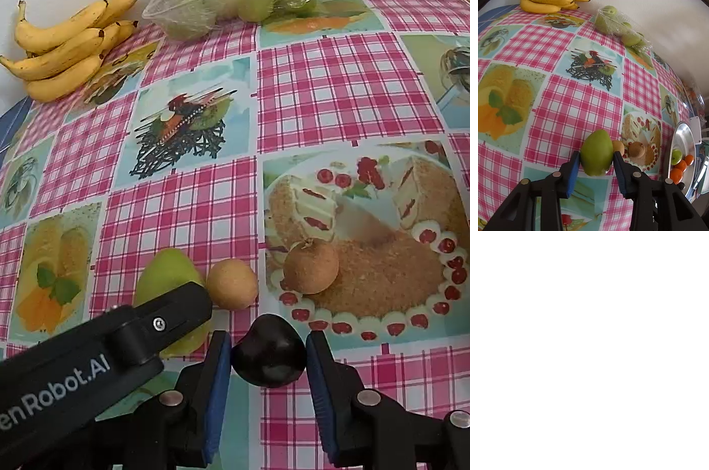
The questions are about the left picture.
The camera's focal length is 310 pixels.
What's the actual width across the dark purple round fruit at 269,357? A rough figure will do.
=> 3 centimeters
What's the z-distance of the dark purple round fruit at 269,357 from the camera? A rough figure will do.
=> 11 centimeters
